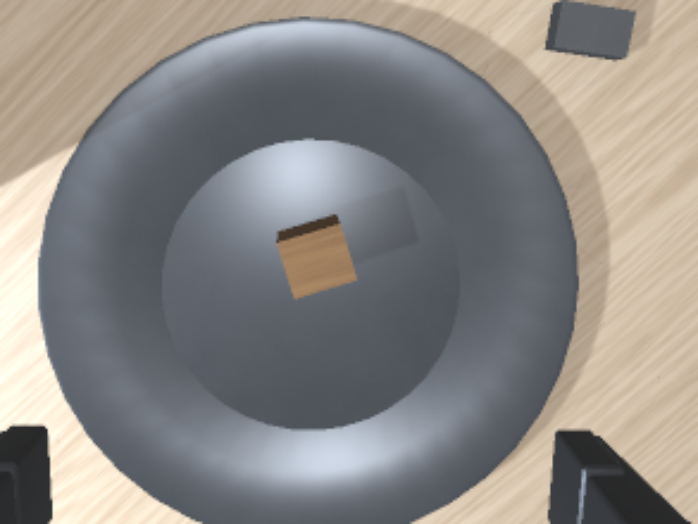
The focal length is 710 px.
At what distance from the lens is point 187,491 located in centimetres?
36.0

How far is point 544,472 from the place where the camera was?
1.292ft

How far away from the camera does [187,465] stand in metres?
0.361

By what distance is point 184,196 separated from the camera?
0.342 m

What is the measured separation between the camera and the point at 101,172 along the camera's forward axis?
32.6cm

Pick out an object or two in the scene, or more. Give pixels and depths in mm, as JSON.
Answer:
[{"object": "block", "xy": [315, 256], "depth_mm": 321}, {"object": "plate", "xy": [334, 367], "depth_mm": 368}]
